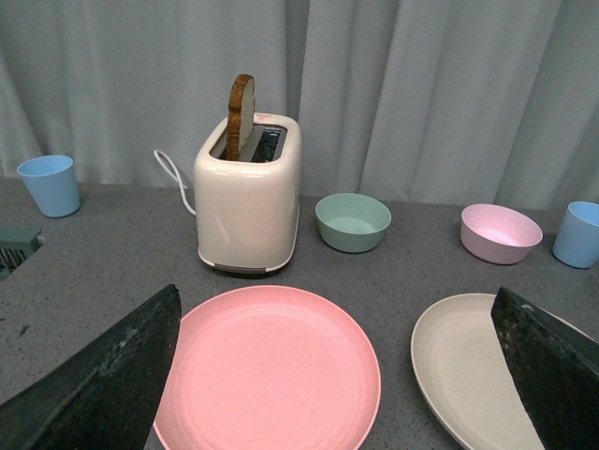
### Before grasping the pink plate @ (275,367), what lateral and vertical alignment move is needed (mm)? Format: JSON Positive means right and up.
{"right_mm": -35, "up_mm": -258}

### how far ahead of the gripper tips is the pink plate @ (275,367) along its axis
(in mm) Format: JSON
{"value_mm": 192}

